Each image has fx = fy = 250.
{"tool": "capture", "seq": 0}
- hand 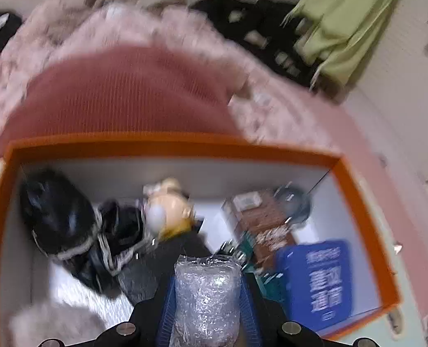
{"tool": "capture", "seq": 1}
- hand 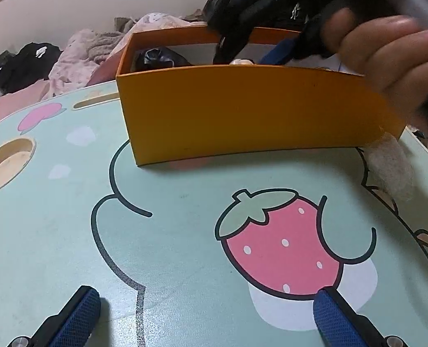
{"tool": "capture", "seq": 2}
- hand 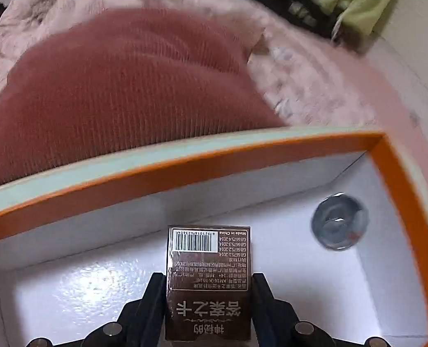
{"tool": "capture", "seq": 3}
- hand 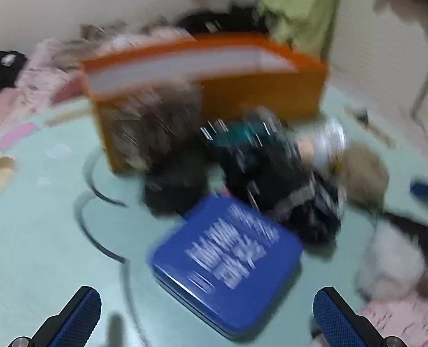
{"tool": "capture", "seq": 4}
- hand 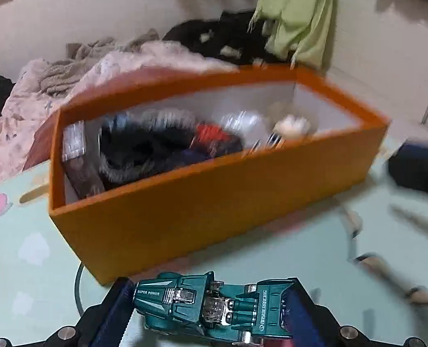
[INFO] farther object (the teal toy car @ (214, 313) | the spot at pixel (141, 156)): The spot at pixel (141, 156).
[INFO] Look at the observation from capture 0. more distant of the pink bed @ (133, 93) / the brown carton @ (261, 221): The pink bed.
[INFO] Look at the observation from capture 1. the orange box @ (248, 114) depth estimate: 164 millimetres.
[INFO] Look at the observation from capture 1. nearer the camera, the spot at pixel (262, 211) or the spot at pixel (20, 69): The spot at pixel (262, 211).
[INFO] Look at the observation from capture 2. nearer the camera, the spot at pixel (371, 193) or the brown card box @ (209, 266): The brown card box @ (209, 266).
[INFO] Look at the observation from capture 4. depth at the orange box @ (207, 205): 130 millimetres.
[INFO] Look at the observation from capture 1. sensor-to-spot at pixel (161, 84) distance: 137 millimetres.
